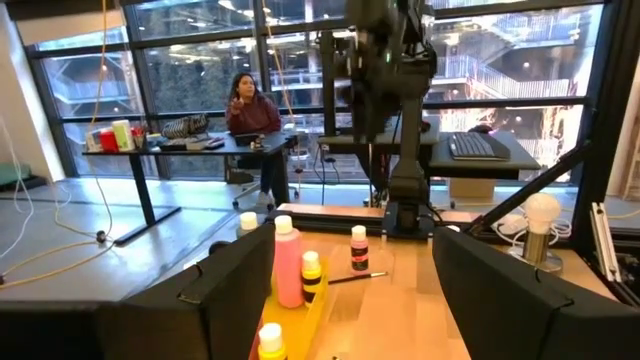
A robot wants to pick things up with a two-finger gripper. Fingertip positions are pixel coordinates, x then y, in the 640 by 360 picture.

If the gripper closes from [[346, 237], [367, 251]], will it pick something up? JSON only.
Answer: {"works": true}

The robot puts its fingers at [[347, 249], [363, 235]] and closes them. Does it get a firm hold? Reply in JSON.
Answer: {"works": true}

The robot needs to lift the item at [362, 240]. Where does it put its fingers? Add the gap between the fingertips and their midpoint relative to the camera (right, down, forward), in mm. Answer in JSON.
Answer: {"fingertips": [[349, 240], [370, 246]], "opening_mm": 48, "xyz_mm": [72, 118, 639]}

